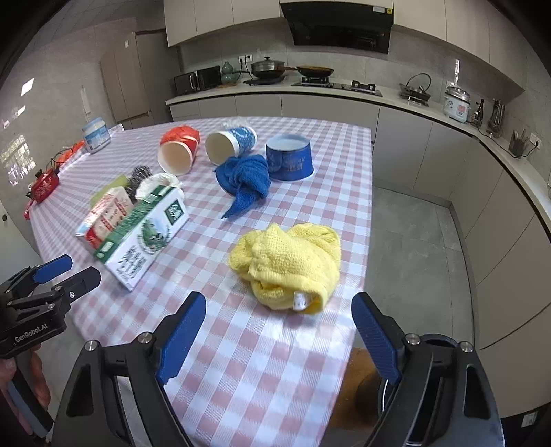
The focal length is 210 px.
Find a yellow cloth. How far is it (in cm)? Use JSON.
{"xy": [288, 266], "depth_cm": 15.9}
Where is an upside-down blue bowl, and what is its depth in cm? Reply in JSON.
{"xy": [289, 157], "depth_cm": 29.1}
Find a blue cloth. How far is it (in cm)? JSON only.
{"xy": [246, 181], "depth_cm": 25.8}
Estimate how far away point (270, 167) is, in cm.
31.2
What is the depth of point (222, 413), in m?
0.120
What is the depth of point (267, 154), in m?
0.305
